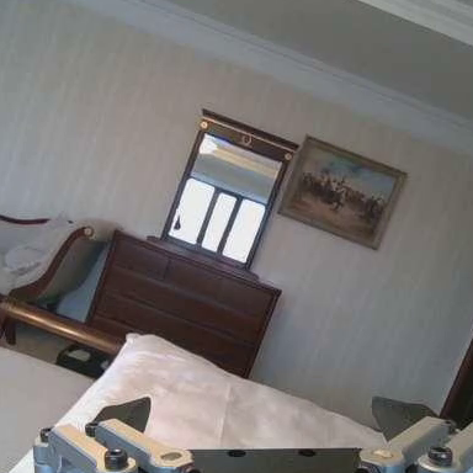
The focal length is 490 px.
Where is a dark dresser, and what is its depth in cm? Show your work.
Position in the image: (184, 302)
Edge pixels: (101, 276), (265, 332)
Size in the image = √((265 - 101)² + (332 - 276)²) = 173 px
Real size ≈ 114.7 cm
Depth = focal length × real size / size in the image = 490 × 114.7 / 173 = 324.9 cm
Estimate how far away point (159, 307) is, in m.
3.225
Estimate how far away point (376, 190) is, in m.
3.615
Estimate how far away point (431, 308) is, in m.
3.706
